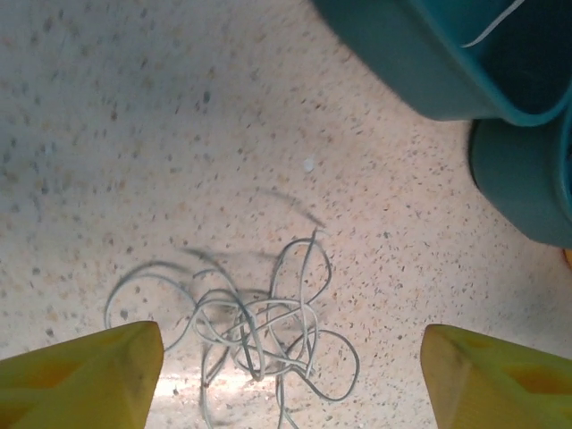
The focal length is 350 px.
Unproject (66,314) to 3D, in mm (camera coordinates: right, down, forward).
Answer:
(-91, 41, 142)

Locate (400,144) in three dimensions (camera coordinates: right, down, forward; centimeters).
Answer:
(7.3, -4.5, 22.2)

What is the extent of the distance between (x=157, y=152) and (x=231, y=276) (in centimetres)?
6.9

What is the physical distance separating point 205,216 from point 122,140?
0.05 m

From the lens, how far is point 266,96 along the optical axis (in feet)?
0.58

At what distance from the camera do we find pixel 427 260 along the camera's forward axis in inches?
9.59

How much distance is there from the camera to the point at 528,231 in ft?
0.89

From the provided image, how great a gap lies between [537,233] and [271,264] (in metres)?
0.22

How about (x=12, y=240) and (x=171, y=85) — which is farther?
(x=171, y=85)

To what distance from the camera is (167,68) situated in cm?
15.2

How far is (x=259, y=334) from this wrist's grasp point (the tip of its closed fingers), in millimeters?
99

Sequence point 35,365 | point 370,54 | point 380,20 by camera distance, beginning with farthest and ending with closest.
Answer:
1. point 370,54
2. point 380,20
3. point 35,365

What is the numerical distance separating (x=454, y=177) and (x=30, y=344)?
262 mm

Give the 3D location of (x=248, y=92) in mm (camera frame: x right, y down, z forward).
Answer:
(-18, -60, 171)

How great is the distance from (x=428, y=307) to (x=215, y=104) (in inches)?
7.83

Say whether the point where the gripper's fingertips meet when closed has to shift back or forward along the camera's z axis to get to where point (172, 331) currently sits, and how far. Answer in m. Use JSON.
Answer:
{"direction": "forward", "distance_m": 0.071}

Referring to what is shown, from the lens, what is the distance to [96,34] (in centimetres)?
13.9

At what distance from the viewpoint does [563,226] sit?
226 millimetres

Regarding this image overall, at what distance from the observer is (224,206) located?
170 mm

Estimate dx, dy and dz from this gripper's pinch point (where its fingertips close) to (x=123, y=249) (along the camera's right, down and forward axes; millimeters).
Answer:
(-72, -19, 57)

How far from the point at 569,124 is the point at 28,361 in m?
0.26

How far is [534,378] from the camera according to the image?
6.9 centimetres

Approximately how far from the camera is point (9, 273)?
0.432ft

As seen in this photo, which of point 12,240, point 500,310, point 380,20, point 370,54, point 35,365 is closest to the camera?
point 35,365

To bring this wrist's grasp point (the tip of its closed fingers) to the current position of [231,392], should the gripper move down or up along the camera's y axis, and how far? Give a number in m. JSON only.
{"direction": "down", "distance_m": 0.059}

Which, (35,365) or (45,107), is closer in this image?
(35,365)

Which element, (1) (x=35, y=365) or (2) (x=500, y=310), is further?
(2) (x=500, y=310)
